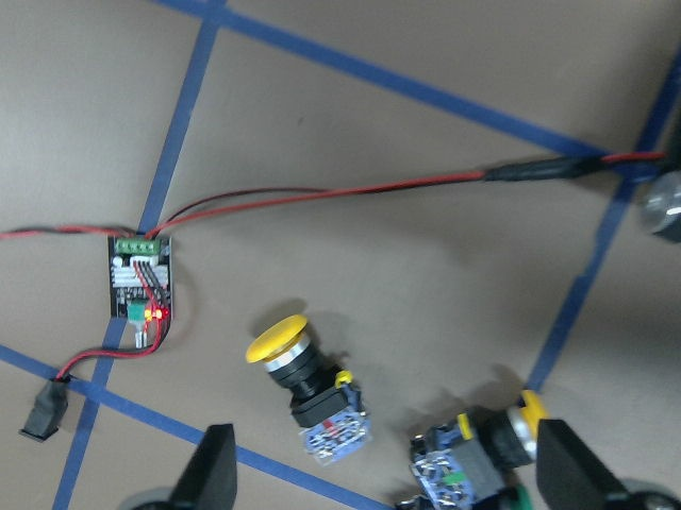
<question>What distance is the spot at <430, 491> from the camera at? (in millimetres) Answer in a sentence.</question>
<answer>The range from the camera to the spot at <430, 491> is 263 mm.</answer>
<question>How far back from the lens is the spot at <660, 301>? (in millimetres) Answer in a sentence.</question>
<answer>In this image, the depth of the spot at <660, 301> is roughly 266 mm.</answer>
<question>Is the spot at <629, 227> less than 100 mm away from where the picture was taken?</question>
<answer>No.</answer>
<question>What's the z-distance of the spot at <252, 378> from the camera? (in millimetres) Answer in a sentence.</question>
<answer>Judging by eye, the spot at <252, 378> is 293 mm from the camera.</answer>
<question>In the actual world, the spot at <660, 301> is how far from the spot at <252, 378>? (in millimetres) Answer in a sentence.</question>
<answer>As the crow flies, the spot at <660, 301> to the spot at <252, 378> is 232 mm.</answer>
